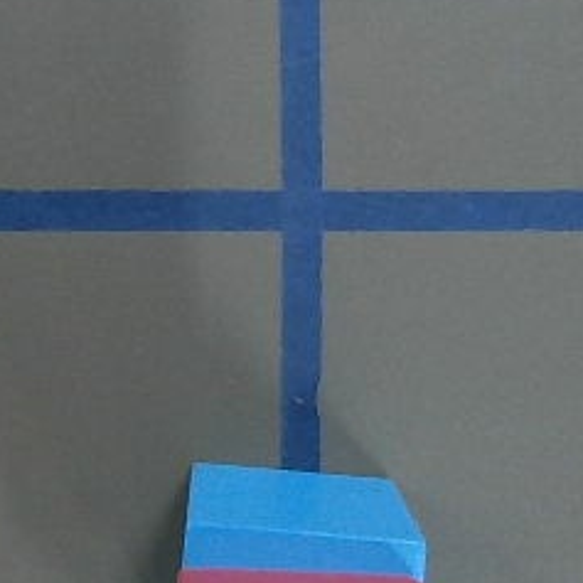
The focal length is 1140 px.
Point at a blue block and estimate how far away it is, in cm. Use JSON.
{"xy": [261, 520], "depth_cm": 24.1}
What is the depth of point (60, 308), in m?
0.282
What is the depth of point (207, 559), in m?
0.233
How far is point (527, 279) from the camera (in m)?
0.284
